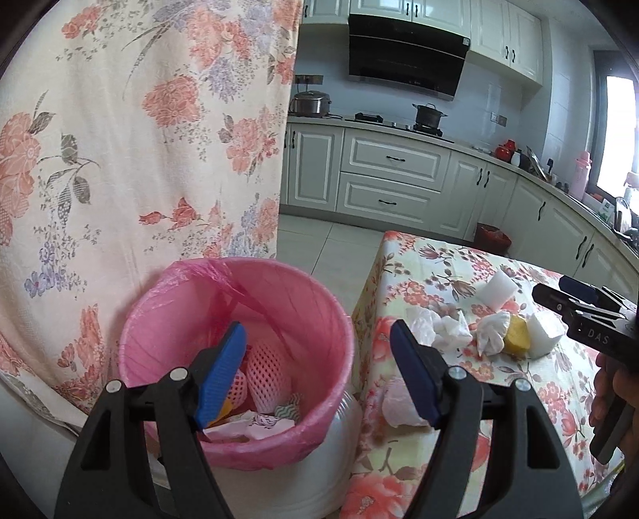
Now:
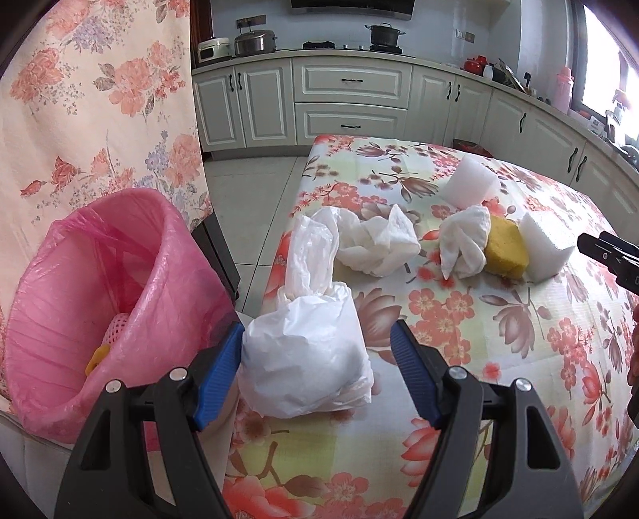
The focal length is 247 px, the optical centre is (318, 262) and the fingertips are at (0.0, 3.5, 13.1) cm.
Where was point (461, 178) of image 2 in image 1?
[494, 288]
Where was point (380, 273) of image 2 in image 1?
[445, 351]
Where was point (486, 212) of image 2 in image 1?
[508, 315]
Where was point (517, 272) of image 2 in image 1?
[521, 352]
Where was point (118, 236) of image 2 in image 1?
[243, 293]
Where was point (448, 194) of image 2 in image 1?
[483, 297]
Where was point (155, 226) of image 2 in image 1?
[288, 295]
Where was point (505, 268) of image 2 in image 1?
[514, 350]
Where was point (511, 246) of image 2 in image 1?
[520, 336]
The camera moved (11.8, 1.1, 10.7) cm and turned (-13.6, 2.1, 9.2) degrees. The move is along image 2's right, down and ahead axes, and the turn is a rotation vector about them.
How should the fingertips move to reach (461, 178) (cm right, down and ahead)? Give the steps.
Same point in image 1: (494, 288)
Lens distortion: too large to triangulate
Depth ≈ 25.2 cm
Right of the camera ≈ 17.6 cm
Down from the camera ≈ -10.4 cm
Offset = (right, down, depth) - fingertips = (17.6, -10.4, 25.2) - (0.0, 3.5, 13.1) = (17.6, -13.9, 12.1) cm
Is that point where the fingertips would close? no
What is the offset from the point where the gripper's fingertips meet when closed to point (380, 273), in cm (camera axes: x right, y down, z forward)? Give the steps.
Same point in image 1: (445, 351)
Lens distortion: too large to triangulate
Depth ≈ 19.3 cm
Right of the camera ≈ 5.0 cm
Down from the camera ≈ 0.9 cm
Offset = (right, down, depth) - fingertips = (5.0, 0.9, 19.3) - (0.0, 3.5, 13.1) = (5.0, -2.6, 6.2) cm
Is that point where the fingertips would close? no
